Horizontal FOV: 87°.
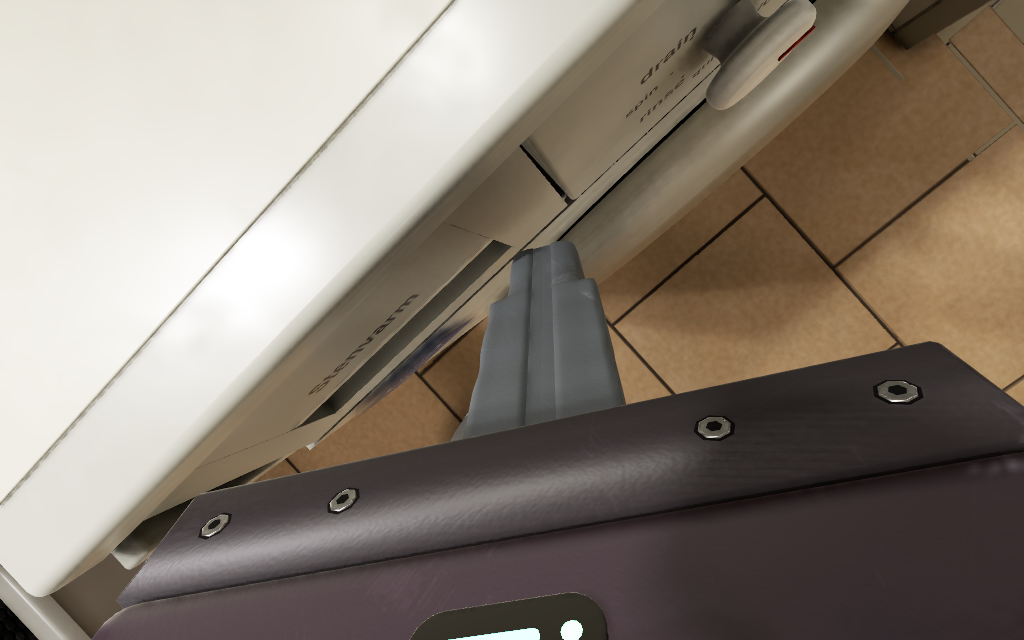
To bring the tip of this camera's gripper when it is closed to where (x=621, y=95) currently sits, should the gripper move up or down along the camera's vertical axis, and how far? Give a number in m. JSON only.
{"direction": "up", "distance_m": 0.060}

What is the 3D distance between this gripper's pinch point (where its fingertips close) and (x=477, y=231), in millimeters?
30

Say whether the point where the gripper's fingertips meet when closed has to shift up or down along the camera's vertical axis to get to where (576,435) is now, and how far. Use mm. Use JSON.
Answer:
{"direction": "down", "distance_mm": 30}

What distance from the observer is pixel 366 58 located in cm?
12.2

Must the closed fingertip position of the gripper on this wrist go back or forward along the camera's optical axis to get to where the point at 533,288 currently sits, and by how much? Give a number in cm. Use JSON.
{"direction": "back", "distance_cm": 3.5}

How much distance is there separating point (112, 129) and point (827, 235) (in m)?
0.99

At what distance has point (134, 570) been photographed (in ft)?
3.48

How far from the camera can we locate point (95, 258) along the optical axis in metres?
0.14

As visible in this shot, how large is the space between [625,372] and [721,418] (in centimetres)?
93.3

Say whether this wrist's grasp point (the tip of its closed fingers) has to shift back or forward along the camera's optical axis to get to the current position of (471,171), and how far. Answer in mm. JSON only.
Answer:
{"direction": "back", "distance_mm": 56}

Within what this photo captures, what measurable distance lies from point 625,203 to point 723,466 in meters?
0.28

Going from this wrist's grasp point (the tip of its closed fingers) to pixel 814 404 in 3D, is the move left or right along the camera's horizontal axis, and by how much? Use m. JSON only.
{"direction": "right", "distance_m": 0.023}

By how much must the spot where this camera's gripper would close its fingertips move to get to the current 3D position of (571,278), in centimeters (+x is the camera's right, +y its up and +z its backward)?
(0.3, -0.3, 3.7)

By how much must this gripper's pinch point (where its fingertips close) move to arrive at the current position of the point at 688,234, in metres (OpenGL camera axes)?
(0.290, 0.133, -0.743)

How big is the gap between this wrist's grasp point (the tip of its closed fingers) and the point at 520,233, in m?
0.05

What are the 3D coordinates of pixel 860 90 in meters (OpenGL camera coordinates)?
(0.555, 0.365, -0.858)

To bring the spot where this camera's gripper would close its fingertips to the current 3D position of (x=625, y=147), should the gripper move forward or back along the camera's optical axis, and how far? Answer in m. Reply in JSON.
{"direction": "forward", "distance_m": 0.062}

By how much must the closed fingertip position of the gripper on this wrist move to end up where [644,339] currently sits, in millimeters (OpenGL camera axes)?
(224, -49, -780)

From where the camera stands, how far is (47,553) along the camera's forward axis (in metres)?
0.16

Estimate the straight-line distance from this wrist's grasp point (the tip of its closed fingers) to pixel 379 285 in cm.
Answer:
5.8
